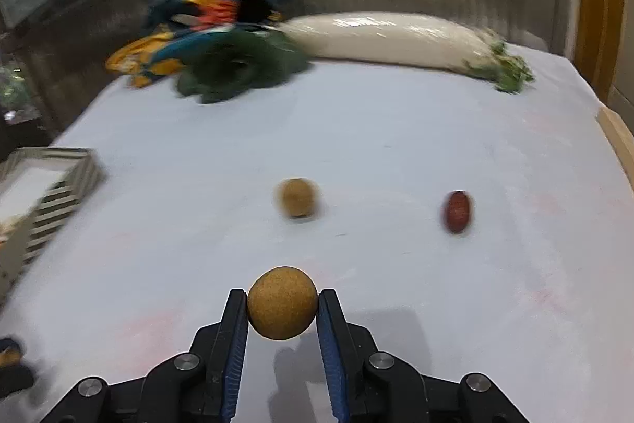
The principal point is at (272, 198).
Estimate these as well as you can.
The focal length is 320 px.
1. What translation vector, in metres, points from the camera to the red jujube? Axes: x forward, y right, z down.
[0.171, 0.108, -0.005]
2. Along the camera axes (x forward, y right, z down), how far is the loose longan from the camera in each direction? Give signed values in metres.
[0.197, 0.014, -0.014]
